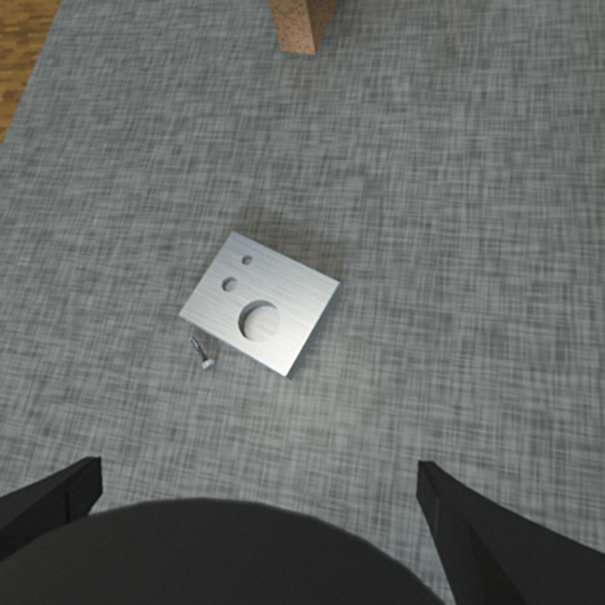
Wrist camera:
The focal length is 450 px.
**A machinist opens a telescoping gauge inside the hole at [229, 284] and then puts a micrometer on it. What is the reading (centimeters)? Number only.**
0.9

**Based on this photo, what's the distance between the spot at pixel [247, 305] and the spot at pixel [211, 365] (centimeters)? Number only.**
3.6

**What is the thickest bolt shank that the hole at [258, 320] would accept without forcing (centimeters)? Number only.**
2.2

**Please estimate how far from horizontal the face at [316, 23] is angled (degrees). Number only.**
90

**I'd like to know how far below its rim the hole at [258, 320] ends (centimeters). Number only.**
1.1

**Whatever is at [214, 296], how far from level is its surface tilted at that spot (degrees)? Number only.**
0

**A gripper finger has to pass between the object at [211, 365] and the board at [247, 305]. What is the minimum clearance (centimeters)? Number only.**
0.6

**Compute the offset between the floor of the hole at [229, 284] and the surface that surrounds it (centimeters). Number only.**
0.5

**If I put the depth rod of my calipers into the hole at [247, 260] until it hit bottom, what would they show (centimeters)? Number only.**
0.5

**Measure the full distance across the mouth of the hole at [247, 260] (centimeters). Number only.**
0.6

